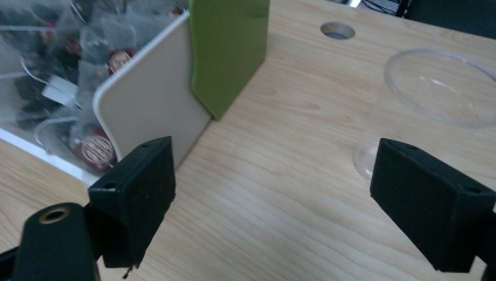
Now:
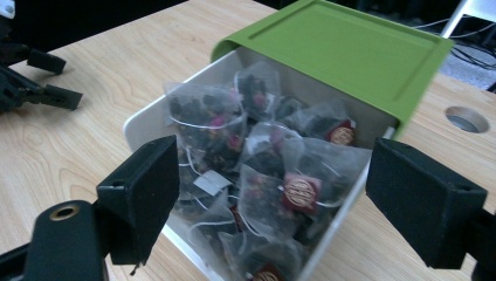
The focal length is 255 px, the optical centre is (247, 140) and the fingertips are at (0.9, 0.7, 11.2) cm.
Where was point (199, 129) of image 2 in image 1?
[28, 34]
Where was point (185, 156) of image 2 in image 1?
[22, 65]
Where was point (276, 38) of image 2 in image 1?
out of view
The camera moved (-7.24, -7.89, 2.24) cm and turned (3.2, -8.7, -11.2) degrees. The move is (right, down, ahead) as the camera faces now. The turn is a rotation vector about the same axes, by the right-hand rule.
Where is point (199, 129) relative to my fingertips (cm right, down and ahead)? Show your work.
Same point in image 1: (28, 34)
Lens distortion: small
Corrected for the turn = (28, 34) rotated by (-3.2, 8.7, 11.2) degrees = (111, 28)
Parallax in y = 28 - 129 = -101 px
Pixels from centre = 28 - 140 = -112 px
Depth = (focal length * move down - pixels from centre * move ahead) / parallax = (255 * (-7.89) - (-112) * 2.24) / (-101) = (-2011.95 - (-250.88)) / (-101) = -1761.07 / (-101) = 17.4 cm
Right of the camera = (x - centre x) * depth / focal length = (199 - 247) * 17.4 / 255 = -3.3 cm
Down from the camera = (y - centre y) * depth / focal length = (129 - 140) * 17.4 / 255 = -0.8 cm
From the fingertips = (right, down, depth) - fingertips = (-3.3, -0.8, 17.4) - (0.9, 0.7, 11.2) = (-4.2, -1.5, 6.2) cm
Between the fingers? no
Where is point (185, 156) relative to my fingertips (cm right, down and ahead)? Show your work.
Same point in image 1: (22, 65)
Lens distortion: small
Corrected for the turn = (22, 65) rotated by (-3.2, 8.7, 11.2) degrees = (101, 54)
Parallax in y = 54 - 156 = -102 px
Pixels from centre = 54 - 140 = -86 px
Depth = (focal length * move down - pixels from centre * move ahead) / parallax = (255 * (-7.89) - (-86) * 2.24) / (-102) = (-2011.95 - (-192.64)) / (-102) = -1819.31 / (-102) = 17.8 cm
Right of the camera = (x - centre x) * depth / focal length = (185 - 247) * 17.8 / 255 = -4.3 cm
Down from the camera = (y - centre y) * depth / focal length = (156 - 140) * 17.8 / 255 = 1.1 cm
From the fingertips = (right, down, depth) - fingertips = (-4.3, 1.1, 17.8) - (0.9, 0.7, 11.2) = (-5.2, 0.4, 6.6) cm
Between the fingers? no
